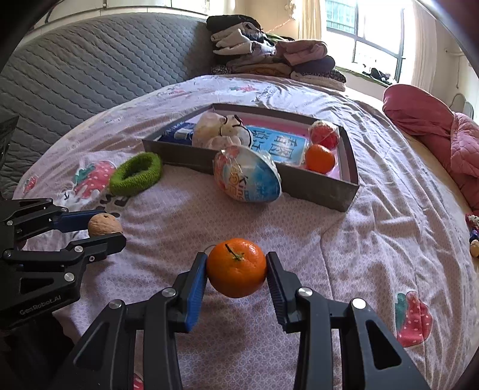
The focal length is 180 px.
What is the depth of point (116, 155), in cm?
27.6
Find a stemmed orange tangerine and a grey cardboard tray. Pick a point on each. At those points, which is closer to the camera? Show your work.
Stemmed orange tangerine: at (236, 268), depth ≈ 9.8 cm
Grey cardboard tray: at (317, 186), depth ≈ 18.0 cm
Compare the depths: 9.8 < 18.0
Answer: stemmed orange tangerine
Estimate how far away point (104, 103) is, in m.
0.543
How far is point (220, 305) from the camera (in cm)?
12.0
